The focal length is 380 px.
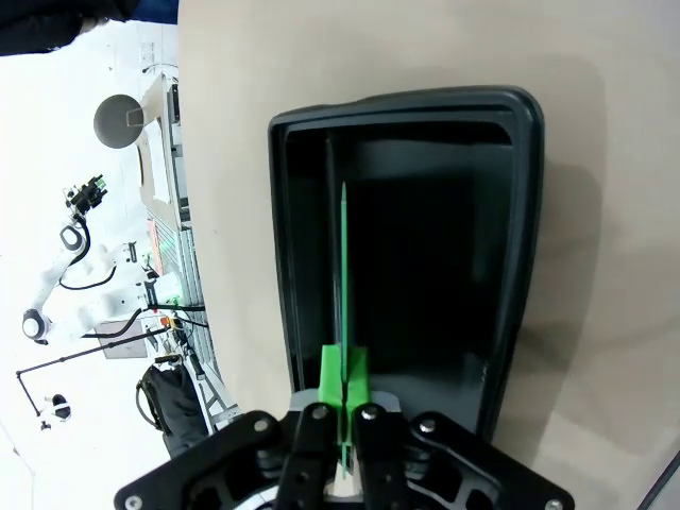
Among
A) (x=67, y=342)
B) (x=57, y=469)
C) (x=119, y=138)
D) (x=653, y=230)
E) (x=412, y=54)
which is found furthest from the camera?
(x=57, y=469)

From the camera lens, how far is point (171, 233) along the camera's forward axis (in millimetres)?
1445

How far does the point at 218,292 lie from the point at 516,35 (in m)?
0.425

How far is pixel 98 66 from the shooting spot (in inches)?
85.38

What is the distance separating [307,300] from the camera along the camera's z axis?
0.213m

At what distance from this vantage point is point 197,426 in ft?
5.064

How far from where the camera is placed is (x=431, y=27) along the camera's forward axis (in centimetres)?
12.5

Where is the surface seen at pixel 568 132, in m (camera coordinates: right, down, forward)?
(0.070, -0.040, 0.096)

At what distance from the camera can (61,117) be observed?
212.1 cm

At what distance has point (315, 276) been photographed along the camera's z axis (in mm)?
211

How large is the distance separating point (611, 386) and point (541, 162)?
7.9 cm

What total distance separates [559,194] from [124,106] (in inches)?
70.74

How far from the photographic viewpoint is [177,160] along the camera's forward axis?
1.658 metres

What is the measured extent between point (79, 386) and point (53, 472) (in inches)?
43.07

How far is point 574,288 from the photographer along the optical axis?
10.7 cm

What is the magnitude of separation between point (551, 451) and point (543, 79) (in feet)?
0.445

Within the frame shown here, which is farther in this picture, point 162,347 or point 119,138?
point 162,347

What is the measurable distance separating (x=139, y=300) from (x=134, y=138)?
2.387 feet

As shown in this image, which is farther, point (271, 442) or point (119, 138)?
point (119, 138)

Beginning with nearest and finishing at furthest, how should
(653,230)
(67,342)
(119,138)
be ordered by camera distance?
(653,230), (67,342), (119,138)

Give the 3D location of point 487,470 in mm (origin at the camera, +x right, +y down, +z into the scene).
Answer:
(39, 54, 85)

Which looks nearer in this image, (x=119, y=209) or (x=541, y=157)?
(x=541, y=157)

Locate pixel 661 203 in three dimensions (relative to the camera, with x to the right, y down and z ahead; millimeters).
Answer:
(89, -17, 77)
